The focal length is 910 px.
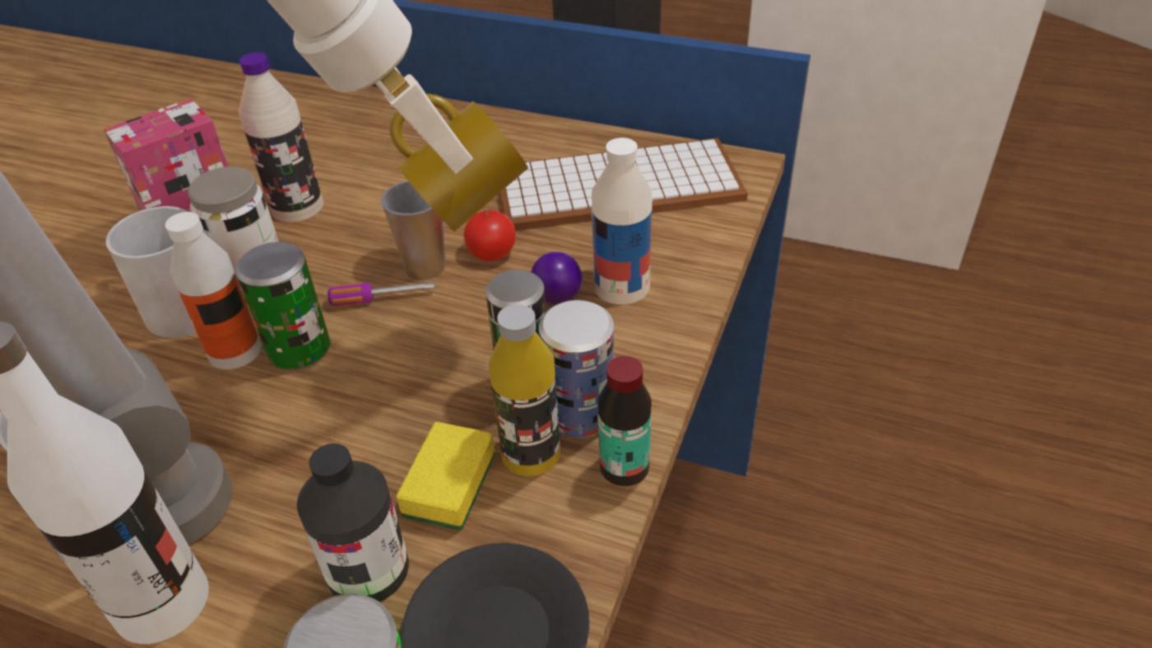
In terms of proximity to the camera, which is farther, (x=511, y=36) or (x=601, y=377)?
(x=511, y=36)

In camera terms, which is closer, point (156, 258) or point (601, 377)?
point (601, 377)

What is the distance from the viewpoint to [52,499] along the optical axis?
59.6cm

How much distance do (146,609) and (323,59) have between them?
43.7 centimetres

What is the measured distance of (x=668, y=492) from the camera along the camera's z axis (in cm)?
167.0

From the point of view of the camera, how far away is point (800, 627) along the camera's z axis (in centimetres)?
146.8

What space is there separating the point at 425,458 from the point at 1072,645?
3.833ft

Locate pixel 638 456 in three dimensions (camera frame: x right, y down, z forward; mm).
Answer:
(55, 116, 796)

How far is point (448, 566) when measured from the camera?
74.7 cm

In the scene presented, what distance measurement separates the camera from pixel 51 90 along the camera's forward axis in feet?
4.611

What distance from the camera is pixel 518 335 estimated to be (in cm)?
72.8

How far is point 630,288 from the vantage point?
98.4 cm

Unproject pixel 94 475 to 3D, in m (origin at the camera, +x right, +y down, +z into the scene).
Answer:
(-0.320, 0.101, 0.605)

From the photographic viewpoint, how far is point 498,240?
1026 millimetres

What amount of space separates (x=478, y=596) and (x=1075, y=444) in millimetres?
1413

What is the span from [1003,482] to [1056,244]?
77.1cm

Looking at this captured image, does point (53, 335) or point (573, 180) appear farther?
point (573, 180)

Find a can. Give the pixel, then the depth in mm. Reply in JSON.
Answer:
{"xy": [284, 304], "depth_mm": 880}
